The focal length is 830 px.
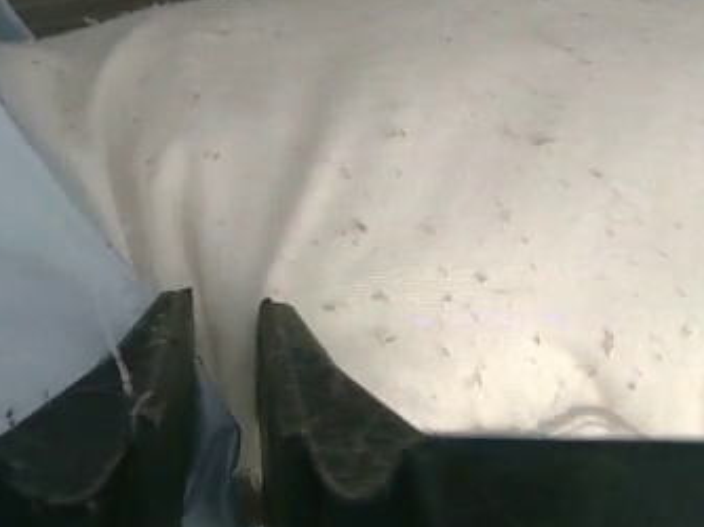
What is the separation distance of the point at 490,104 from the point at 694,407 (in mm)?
68

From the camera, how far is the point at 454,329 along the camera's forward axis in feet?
0.486

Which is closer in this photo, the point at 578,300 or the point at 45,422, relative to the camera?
the point at 45,422

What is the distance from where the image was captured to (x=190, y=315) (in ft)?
0.440

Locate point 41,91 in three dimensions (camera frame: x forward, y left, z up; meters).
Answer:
(0.157, 0.062, 0.034)

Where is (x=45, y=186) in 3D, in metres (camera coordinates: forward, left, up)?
(0.136, 0.053, 0.013)

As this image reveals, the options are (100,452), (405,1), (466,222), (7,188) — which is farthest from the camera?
(405,1)

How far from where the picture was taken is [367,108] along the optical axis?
0.523 feet

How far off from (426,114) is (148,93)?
55 mm

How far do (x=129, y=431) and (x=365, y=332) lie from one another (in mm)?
68

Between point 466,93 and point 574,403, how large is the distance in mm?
62

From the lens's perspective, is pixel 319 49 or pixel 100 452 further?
pixel 319 49

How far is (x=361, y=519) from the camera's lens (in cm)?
4.6

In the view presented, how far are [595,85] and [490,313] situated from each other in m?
0.057

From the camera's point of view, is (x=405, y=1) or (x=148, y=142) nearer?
(x=148, y=142)

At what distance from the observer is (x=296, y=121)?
157 mm

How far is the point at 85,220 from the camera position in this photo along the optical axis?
0.139m

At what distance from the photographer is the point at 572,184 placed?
0.532ft

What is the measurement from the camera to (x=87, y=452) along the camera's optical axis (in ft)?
0.253

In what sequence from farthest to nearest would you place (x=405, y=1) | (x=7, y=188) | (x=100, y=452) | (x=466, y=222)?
(x=405, y=1)
(x=466, y=222)
(x=7, y=188)
(x=100, y=452)

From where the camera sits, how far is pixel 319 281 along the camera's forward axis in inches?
5.78

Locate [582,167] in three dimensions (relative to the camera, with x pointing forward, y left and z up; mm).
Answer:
(163, -43, 18)

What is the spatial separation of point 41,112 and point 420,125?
0.241ft
